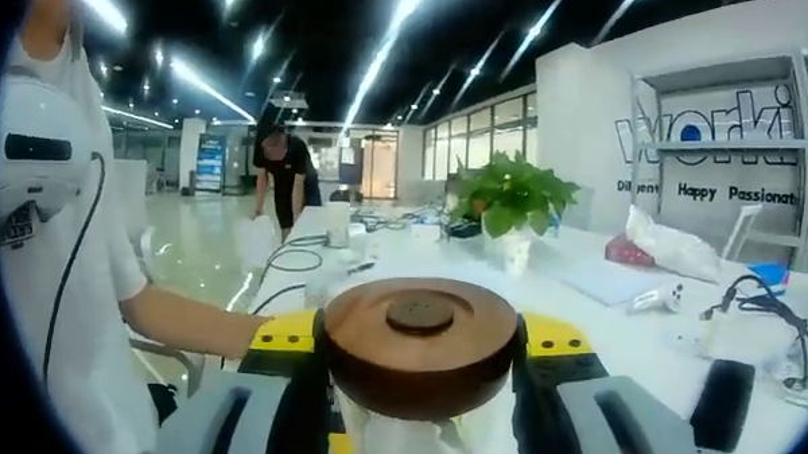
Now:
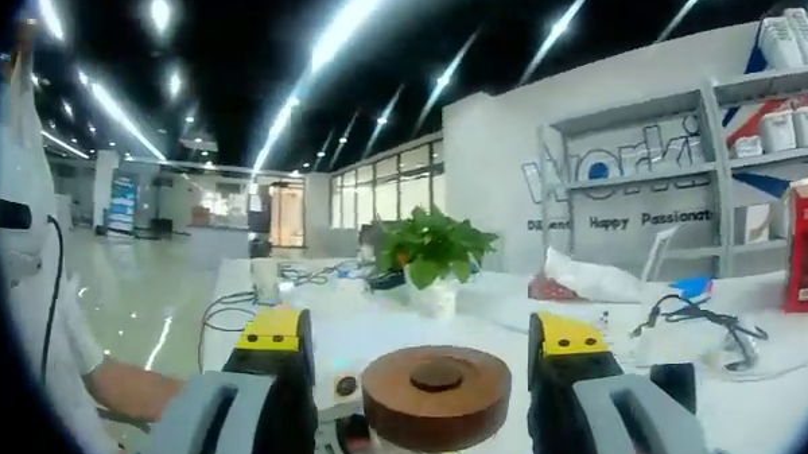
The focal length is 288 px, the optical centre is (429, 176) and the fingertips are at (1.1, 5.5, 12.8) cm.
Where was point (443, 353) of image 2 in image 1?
[436, 287]
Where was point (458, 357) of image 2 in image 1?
[452, 292]
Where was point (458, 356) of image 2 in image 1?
[454, 290]
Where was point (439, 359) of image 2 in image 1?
[427, 292]
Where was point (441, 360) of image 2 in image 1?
[428, 294]
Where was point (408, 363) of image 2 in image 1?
[385, 295]
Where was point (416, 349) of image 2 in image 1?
[406, 280]
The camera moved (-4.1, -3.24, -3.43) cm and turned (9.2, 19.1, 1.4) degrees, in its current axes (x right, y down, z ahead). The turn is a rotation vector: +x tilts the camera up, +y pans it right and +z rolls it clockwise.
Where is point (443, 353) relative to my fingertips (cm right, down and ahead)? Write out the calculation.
In image 1: (436, 287)
Lens distortion: noticeable, but triangulation still works here
Without the rotation = (436, 287) rotated by (-9.2, -19.1, -1.4) degrees = (337, 353)
Disparity in x = 337 - 443 = -106 px
Pixels from centre = 337 - 429 = -92 px
Depth = (focal length × move right - pixels from centre × move ahead) / disparity = (288 × (-4.1) - (-92) × (-3.43)) / (-106) = (-1180.8 - 315.56) / (-106) = -1496.36 / (-106) = 14.1 cm
Right of the camera ≈ 0.8 cm
Down from the camera ≈ 10.0 cm
From the fingertips = (right, down, depth) - fingertips = (0.8, 10.0, 14.1) - (1.1, 5.5, 12.8) = (-0.3, 4.5, 1.3) cm
Between the fingers? no
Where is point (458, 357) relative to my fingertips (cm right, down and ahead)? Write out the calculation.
In image 1: (452, 292)
Lens distortion: noticeable, but triangulation still works here
Without the rotation = (452, 292) rotated by (-9.2, -19.1, -1.4) degrees = (356, 355)
Disparity in x = 356 - 458 = -102 px
Pixels from centre = 356 - 429 = -73 px
Depth = (focal length × move right - pixels from centre × move ahead) / disparity = (288 × (-4.1) - (-73) × (-3.43)) / (-102) = (-1180.8 - 250.39) / (-102) = -1431.19 / (-102) = 14.0 cm
Right of the camera ≈ 1.6 cm
Down from the camera ≈ 10.3 cm
From the fingertips = (right, down, depth) - fingertips = (1.6, 10.3, 14.0) - (1.1, 5.5, 12.8) = (0.5, 4.8, 1.2) cm
Between the fingers? no
